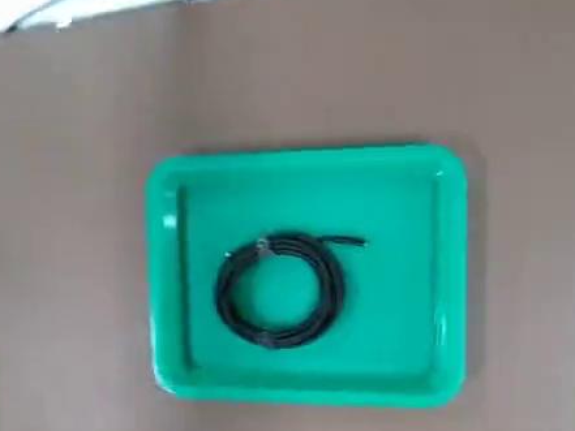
From the image, the width of the green tray at (x=451, y=275) is estimated at 34.0 cm.
